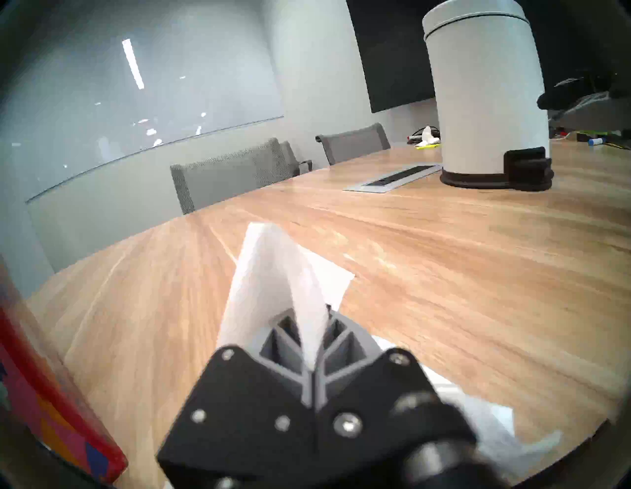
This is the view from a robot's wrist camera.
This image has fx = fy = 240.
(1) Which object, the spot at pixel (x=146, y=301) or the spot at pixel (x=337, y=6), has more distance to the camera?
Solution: The spot at pixel (x=337, y=6).
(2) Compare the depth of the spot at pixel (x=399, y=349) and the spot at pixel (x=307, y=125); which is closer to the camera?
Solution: The spot at pixel (x=399, y=349) sits closer.
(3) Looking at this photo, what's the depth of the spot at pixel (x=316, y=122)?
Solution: 2.15 m.
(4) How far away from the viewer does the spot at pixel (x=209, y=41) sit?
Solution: I'd estimate 2.02 m.
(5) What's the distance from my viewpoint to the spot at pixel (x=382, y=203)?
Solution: About 0.36 m from the camera.
